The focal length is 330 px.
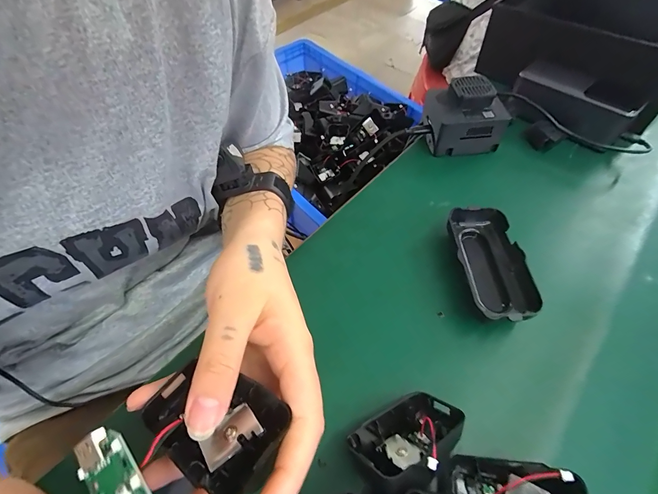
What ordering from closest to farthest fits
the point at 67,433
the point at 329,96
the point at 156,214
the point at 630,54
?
the point at 156,214 → the point at 67,433 → the point at 630,54 → the point at 329,96

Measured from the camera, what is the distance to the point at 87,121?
17.6cm

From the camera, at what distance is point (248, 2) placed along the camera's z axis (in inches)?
8.62

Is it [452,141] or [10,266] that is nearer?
[10,266]

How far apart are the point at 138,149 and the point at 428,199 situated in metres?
0.265

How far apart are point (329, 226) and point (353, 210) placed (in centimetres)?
3.7

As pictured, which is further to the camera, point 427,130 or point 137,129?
point 427,130

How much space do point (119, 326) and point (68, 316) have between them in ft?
0.134

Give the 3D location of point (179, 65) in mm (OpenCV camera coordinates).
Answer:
(-88, -107, 200)

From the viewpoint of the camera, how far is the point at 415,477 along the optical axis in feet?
0.541

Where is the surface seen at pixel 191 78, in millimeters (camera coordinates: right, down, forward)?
(-84, -103, 207)

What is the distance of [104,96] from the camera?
174mm

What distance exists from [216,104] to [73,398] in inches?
11.64

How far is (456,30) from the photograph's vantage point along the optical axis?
0.848 metres

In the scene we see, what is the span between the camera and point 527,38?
426 mm

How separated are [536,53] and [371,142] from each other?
0.285 meters

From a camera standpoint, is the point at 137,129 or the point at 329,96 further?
the point at 329,96

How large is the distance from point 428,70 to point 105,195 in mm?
992

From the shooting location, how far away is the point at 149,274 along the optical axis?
1.029 ft

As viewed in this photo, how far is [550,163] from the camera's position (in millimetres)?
379

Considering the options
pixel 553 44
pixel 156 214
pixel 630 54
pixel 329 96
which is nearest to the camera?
pixel 156 214

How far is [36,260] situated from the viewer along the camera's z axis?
0.200 m

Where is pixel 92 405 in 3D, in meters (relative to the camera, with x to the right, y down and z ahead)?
(-0.215, 0.145, 0.297)
